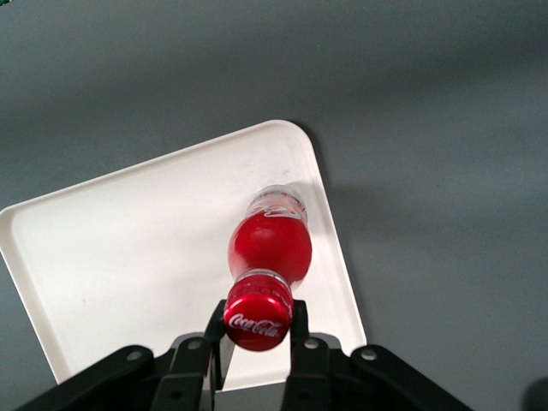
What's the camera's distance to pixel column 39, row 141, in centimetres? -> Depth: 35.1 centimetres.
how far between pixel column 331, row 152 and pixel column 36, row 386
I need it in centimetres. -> It's about 46.1 centimetres.
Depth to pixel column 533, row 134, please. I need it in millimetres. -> The depth is 284 millimetres.
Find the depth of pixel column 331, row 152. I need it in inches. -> Roughly 12.2 inches.
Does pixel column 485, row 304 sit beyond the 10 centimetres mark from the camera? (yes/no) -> yes
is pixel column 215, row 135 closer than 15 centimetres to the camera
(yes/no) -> no
